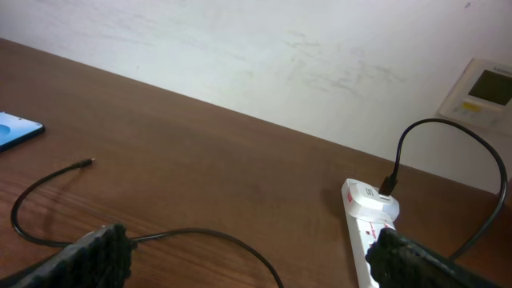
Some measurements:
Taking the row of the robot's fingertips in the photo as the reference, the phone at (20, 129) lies above it.
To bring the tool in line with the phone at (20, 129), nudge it left.
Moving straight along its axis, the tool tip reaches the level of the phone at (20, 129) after 10 in.
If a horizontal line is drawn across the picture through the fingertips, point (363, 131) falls above it.
